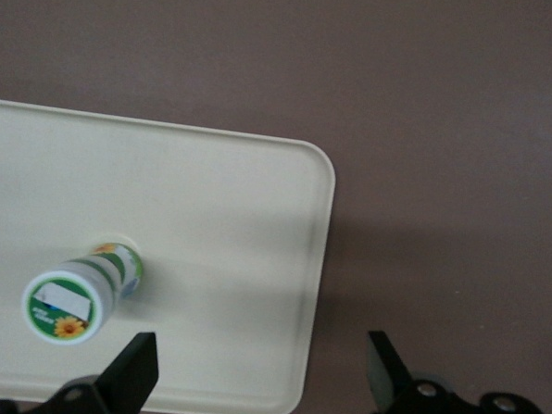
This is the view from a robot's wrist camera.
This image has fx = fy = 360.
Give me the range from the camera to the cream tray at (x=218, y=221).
323mm
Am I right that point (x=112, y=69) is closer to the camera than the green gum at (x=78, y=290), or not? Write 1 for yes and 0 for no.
0
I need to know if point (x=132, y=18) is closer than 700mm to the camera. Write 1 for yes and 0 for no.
1
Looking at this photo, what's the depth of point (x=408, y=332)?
345mm
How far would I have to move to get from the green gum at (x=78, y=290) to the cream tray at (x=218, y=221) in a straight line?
122mm
